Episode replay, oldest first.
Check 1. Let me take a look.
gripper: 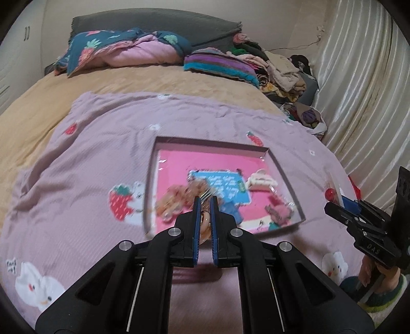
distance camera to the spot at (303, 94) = 1505 mm
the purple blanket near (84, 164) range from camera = 261 mm
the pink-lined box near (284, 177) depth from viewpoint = 349 mm
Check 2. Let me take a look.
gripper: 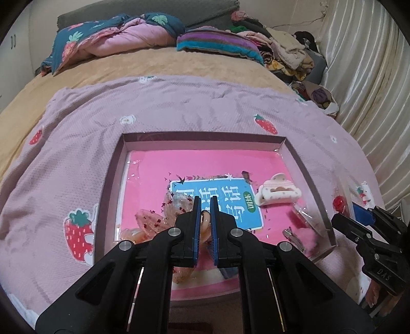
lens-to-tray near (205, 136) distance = 256 mm
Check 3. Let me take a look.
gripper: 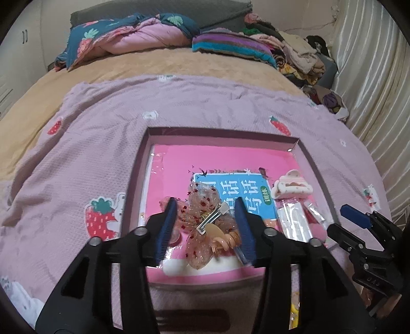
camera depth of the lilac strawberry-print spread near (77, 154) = 214 mm
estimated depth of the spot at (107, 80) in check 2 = 440 mm
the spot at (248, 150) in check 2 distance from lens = 287 mm
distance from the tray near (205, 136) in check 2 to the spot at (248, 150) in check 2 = 89 mm
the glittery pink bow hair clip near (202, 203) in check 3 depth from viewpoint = 180 mm
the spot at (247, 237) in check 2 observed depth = 72 mm
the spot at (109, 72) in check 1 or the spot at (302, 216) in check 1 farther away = the spot at (109, 72) in check 1
